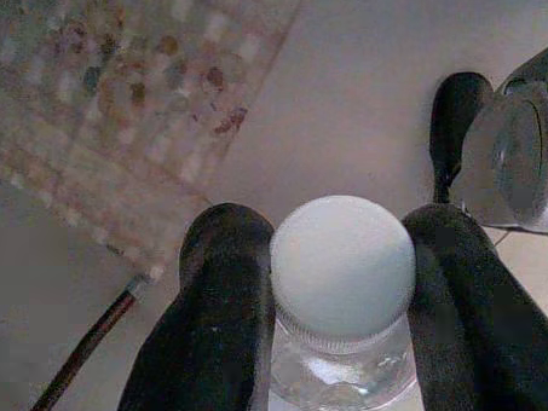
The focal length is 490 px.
<question>Depth to the white-capped bottle at (342, 282), please.
Options: 0.050 m | 0.082 m | 0.030 m</question>
<answer>0.082 m</answer>
<question>Tell me the distance from the viewpoint to pixel (183, 146).
Options: 1.458 m | 0.677 m</question>
<answer>0.677 m</answer>
<question>For this image, determine the depth of pixel (301, 398).
Options: 0.111 m | 0.227 m</question>
<answer>0.111 m</answer>
<question>Camera-to-pixel (61, 139) range?
Options: 0.350 m | 0.730 m</question>
<answer>0.730 m</answer>
<question>How much distance separates the camera from pixel (517, 74)?
Options: 0.059 m | 0.274 m | 0.127 m | 0.590 m</question>
<answer>0.274 m</answer>
<question>What is the range offset of pixel (446, 140) behind pixel (269, 333)?
Options: 0.468 m | 0.296 m | 1.173 m | 0.741 m</question>
<answer>0.468 m</answer>
